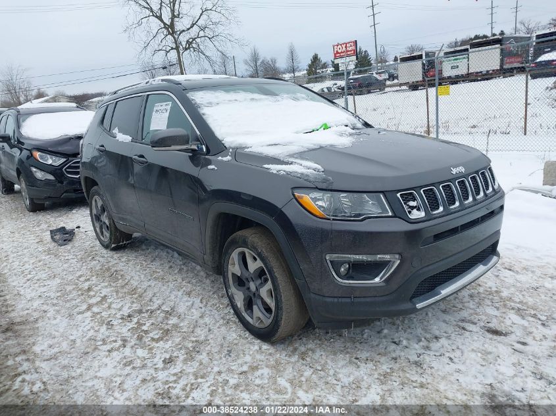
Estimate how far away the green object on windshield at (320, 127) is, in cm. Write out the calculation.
Edge pixels: (311, 132), (330, 127)
Real size ≈ 16.8 cm
Size in the image = √((330 - 311)² + (132 - 127)²) = 20 px
Focal length ≈ 410 px
Distance = focal length × real size / size in the image = 410 × 16.8 / 20 = 344.4 cm
